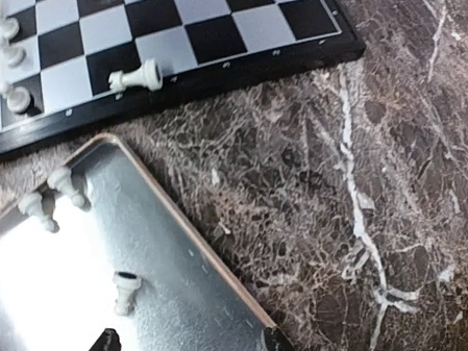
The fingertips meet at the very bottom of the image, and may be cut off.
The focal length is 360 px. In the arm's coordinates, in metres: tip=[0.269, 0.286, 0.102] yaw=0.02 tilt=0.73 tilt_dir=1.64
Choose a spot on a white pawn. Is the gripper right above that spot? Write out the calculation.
White pawn: pixel (144, 77)
Where the gripper would land: (198, 308)
Offset right in the image: about -0.029 m
Offset up in the image: about 0.126 m
Image right, in the arm's axes = (cos(yaw), sin(yaw)) = (cos(0.02), sin(0.02)) = (1.000, 0.020)
Image up, in the arm's axes = (-sin(yaw), cos(yaw)) = (-0.020, 1.000)
Move = offset right * image right + offset up * image up = -0.029 * (1.000, 0.020) + 0.126 * (-0.020, 1.000) = (-0.032, 0.125) m
Target = tip + move = (0.269, 0.286) + (-0.032, 0.125) = (0.237, 0.411) m
Length of the move = sqrt((-0.032)^2 + 0.125^2) = 0.129 m
Lined up (within 0.02 m)? 0.129 >= 0.02, so no
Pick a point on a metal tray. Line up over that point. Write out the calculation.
Metal tray: pixel (22, 303)
Where the gripper would land: (198, 308)
Offset right in the image: about -0.106 m
Offset up in the image: about -0.004 m
Image right, in the arm's axes = (cos(yaw), sin(yaw)) = (cos(0.02), sin(0.02)) = (1.000, 0.020)
Image up, in the arm's axes = (-sin(yaw), cos(yaw)) = (-0.020, 1.000)
Move = offset right * image right + offset up * image up = -0.106 * (1.000, 0.020) + (-0.004) * (-0.020, 1.000) = (-0.106, -0.006) m
Target = tip + move = (0.269, 0.286) + (-0.106, -0.006) = (0.163, 0.280) m
Length of the move = sqrt((-0.106)^2 + (-0.006)^2) = 0.106 m
Lined up already (within 0.02 m)? 0.106 >= 0.02, so no
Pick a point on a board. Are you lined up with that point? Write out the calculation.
Board: pixel (230, 7)
Where the gripper would land: (198, 308)
Offset right in the image: about 0.022 m
Offset up in the image: about 0.180 m
Image right, in the arm's axes = (cos(yaw), sin(yaw)) = (cos(0.02), sin(0.02)) = (1.000, 0.020)
Image up, in the arm's axes = (-sin(yaw), cos(yaw)) = (-0.020, 1.000)
Move = offset right * image right + offset up * image up = 0.022 * (1.000, 0.020) + 0.180 * (-0.020, 1.000) = (0.018, 0.180) m
Target = tip + move = (0.269, 0.286) + (0.018, 0.180) = (0.287, 0.466) m
Length of the move = sqrt(0.018^2 + 0.180^2) = 0.181 m
Lined up (within 0.02 m)? 0.181 >= 0.02, so no
